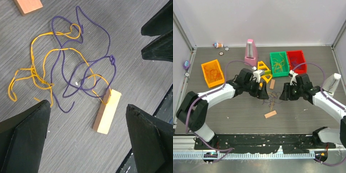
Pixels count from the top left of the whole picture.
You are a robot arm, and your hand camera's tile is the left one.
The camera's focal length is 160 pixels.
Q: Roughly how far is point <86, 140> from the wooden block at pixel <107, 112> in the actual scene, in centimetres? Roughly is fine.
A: Around 6 centimetres.
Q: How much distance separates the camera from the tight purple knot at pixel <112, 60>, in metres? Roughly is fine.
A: About 0.27 metres from the camera.
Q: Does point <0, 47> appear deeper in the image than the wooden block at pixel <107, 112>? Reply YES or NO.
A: NO
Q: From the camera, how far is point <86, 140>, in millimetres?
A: Its depth is about 262 millimetres.
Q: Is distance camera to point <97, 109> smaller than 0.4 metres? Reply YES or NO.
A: YES
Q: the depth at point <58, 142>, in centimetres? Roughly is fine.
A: It's roughly 24 centimetres from the lens.
